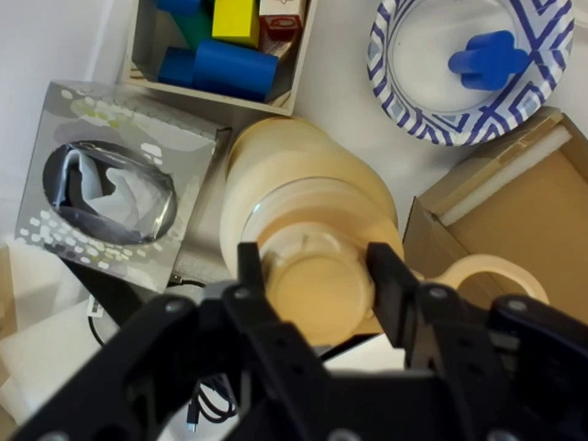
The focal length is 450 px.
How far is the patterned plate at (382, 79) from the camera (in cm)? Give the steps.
Real size ≈ 14.9 cm
Edges: (368, 72), (563, 72)
Apparent size = 563 - 368 = 195 px
Depth = focal length · real size / apparent size = 450 · 14.9 / 195 = 34.4 cm
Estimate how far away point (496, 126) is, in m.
0.365
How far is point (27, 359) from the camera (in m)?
0.452
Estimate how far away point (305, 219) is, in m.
0.178
